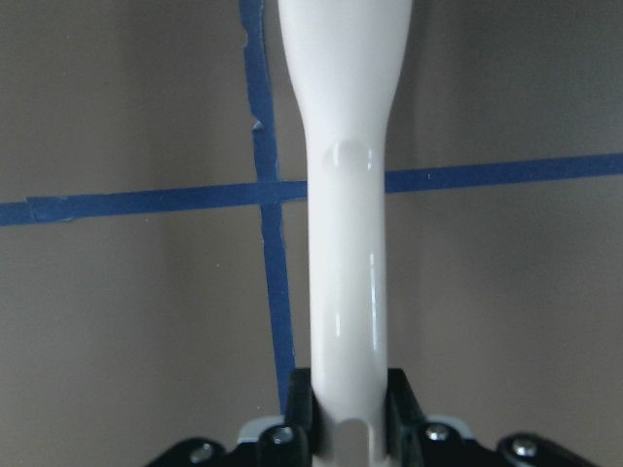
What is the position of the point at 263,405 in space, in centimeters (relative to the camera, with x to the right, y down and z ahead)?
(-2.8, 9.0, 23.2)

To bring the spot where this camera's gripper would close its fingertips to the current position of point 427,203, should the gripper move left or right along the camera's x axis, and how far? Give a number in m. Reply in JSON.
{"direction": "right", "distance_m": 0.039}

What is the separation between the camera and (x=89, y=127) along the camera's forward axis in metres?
0.183

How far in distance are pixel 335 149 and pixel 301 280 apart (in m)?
0.090

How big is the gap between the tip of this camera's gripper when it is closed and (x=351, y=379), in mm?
26

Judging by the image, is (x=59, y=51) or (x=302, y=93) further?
(x=59, y=51)

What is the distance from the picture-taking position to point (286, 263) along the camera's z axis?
20.8cm

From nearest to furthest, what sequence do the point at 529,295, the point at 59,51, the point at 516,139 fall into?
the point at 59,51
the point at 516,139
the point at 529,295

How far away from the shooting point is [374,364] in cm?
14.0

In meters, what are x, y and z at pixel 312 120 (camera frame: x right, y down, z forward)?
(-0.001, -0.035, 0.141)

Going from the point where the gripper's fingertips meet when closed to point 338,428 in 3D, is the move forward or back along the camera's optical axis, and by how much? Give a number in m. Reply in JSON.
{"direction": "back", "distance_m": 0.021}

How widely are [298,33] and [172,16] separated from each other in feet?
0.215

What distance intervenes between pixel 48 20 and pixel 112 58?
0.026 metres

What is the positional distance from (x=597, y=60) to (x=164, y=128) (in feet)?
0.605

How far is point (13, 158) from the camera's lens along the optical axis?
0.185 metres

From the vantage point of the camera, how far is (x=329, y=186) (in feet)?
0.453

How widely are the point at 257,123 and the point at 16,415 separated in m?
0.190

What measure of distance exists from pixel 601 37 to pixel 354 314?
160 mm

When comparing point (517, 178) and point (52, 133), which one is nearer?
point (52, 133)

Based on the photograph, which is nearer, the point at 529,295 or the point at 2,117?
the point at 2,117

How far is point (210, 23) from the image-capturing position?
17.4cm

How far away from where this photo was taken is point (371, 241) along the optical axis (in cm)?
13.9

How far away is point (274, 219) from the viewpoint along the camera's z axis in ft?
0.660

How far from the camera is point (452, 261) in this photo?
0.214m

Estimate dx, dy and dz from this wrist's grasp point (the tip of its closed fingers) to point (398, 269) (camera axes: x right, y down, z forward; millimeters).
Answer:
(28, -42, 54)

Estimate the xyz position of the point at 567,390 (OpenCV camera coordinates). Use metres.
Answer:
(0.136, 0.087, 0.244)

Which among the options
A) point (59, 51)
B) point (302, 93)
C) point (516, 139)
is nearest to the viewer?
point (302, 93)
